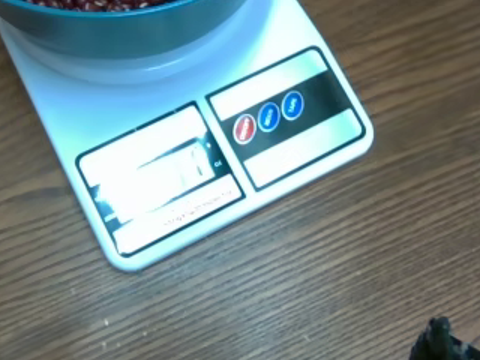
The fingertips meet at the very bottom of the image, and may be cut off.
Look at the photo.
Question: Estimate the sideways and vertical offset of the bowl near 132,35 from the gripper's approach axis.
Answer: To center the bowl near 132,35 on the tool axis, the gripper moves 2.0 centimeters left and 4.0 centimeters up.

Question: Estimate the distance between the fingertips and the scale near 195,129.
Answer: The fingertips are 16.3 centimeters from the scale near 195,129.

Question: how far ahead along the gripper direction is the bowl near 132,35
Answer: That'd be 12.4 centimeters.

